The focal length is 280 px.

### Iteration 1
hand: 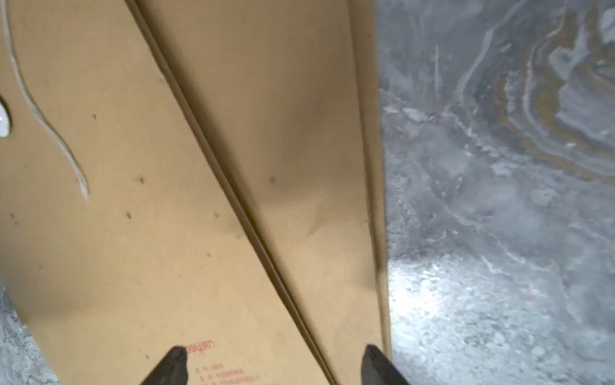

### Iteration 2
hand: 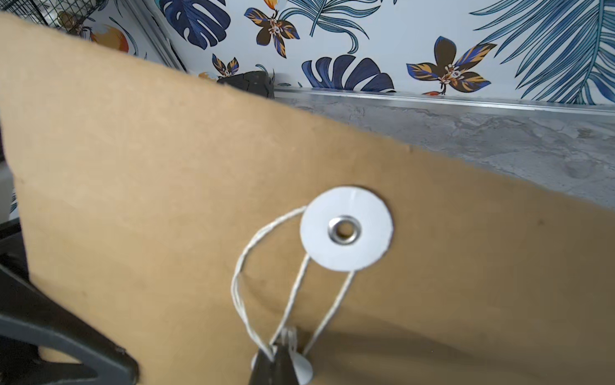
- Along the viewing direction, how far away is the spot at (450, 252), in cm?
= 7.7
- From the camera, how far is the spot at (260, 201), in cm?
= 7.7
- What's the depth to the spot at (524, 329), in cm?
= 8.5
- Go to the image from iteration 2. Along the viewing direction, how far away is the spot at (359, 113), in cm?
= 59.1
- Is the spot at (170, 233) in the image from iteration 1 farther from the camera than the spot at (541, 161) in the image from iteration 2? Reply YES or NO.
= NO.
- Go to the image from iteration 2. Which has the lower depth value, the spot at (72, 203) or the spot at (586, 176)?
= spot at (72, 203)
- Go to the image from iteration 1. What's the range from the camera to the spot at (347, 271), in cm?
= 12.1
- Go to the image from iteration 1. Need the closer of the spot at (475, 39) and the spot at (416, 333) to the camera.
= spot at (475, 39)
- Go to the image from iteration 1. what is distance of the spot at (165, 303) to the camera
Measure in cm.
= 15.6
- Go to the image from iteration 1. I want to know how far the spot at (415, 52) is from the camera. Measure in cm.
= 9.7
